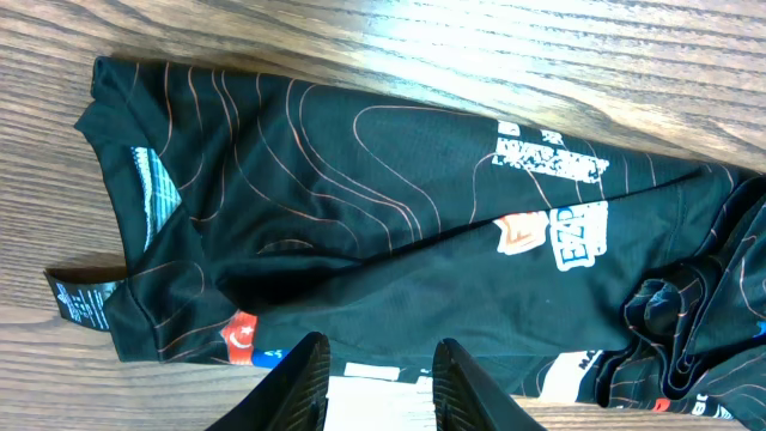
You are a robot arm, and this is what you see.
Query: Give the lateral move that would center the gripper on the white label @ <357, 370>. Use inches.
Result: left 0.6
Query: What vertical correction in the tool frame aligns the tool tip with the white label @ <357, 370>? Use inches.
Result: down 4.1
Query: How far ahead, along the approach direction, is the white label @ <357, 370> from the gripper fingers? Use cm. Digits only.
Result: 9.0
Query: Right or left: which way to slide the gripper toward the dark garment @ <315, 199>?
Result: left
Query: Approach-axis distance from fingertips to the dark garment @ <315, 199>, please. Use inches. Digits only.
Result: 3.2
